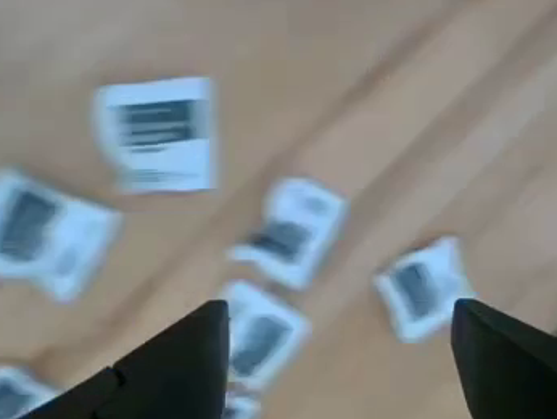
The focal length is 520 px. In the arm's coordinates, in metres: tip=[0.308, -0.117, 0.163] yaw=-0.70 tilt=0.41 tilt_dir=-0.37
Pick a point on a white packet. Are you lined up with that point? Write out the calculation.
White packet: pixel (152, 115)
Where the gripper would land: (186, 199)
Offset right in the image ≈ -0.014 m
Offset up in the image ≈ 0.040 m
Image right, in the arm's axes = (cos(yaw), sin(yaw)) = (cos(-0.70), sin(-0.70)) = (0.765, -0.644)
Image up, in the arm's axes = (-sin(yaw), cos(yaw)) = (0.644, 0.765)
Move = offset right × image right + offset up × image up = -0.014 × (0.765, -0.644) + 0.040 × (0.644, 0.765) = (0.015, 0.040) m
Target = tip + move = (0.308, -0.117) + (0.015, 0.040) = (0.323, -0.077) m
Length of the move = √(0.015² + 0.040²) = 0.043 m
Lined up (within 0.02 m)? 0.043 ≥ 0.02, so no
